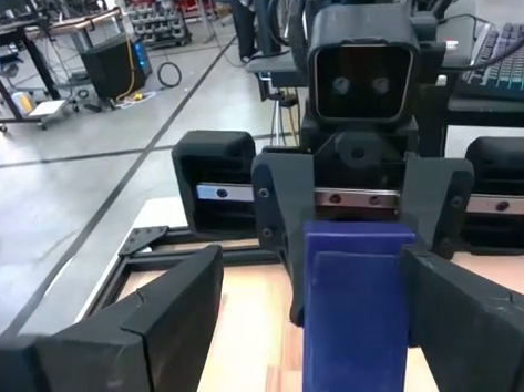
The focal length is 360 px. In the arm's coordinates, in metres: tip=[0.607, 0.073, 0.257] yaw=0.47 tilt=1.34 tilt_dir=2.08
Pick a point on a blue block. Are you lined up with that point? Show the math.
Blue block: pixel (356, 327)
Going straight down, the gripper lands at: (316, 282)
Gap right in the picture ≈ 0.011 m
Gap up in the picture ≈ -0.008 m
Picture right, in the arm's axes = (cos(yaw), sin(yaw)) = (cos(0.47), sin(0.47)) = (0.892, 0.453)
Picture up, in the arm's axes = (-sin(yaw), cos(yaw)) = (-0.453, 0.892)
Move = gap right × picture right + gap up × picture up = 0.011 × (0.892, 0.453) + (-0.008) × (-0.453, 0.892) = (0.013, -0.002) m
New position = tip + move = (0.607, 0.073) + (0.013, -0.002) = (0.620, 0.071) m
Distance to move = √(0.013² + (-0.002)²) = 0.013 m
Lined up (within 0.02 m)? 0.013 < 0.02, so yes
